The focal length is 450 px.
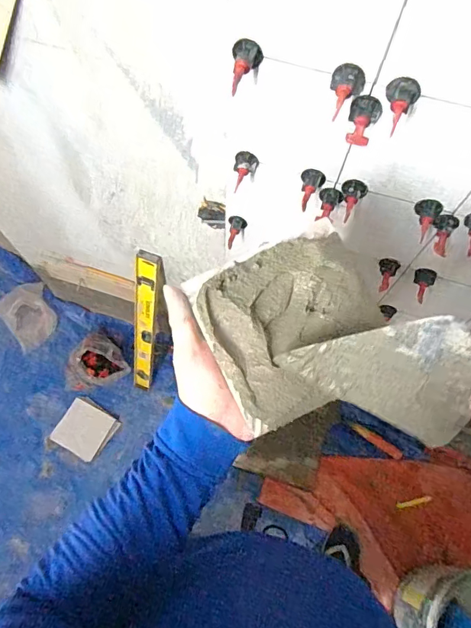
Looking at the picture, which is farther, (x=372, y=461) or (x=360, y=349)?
(x=372, y=461)

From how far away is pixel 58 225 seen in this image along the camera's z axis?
1.092 metres

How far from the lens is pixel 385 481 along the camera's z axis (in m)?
1.416

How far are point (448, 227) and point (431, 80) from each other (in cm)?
20.9

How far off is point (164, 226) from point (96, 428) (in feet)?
2.663

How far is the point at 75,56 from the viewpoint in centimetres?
57.4

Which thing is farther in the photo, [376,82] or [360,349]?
[376,82]

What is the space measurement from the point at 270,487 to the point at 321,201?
102.9cm

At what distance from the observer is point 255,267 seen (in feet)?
1.317

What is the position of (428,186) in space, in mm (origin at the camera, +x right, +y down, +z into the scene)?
(231, -151, 559)

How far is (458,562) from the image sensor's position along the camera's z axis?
1289mm

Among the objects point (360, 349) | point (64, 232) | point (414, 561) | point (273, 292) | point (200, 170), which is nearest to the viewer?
point (360, 349)

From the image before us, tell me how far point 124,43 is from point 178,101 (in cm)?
8.8

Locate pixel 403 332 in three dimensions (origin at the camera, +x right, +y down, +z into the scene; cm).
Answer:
(11.1, 1.3, 30.4)

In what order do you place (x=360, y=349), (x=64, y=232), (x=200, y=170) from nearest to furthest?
(x=360, y=349), (x=200, y=170), (x=64, y=232)

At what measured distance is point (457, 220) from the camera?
0.595 m

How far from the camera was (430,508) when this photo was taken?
1.360 meters

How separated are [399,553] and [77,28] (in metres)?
1.497

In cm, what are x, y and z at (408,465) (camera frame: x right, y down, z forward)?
(53.8, 47.3, 140.5)

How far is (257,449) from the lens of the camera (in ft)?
4.578

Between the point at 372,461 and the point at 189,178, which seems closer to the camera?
the point at 189,178

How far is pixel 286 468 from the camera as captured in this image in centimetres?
140.4
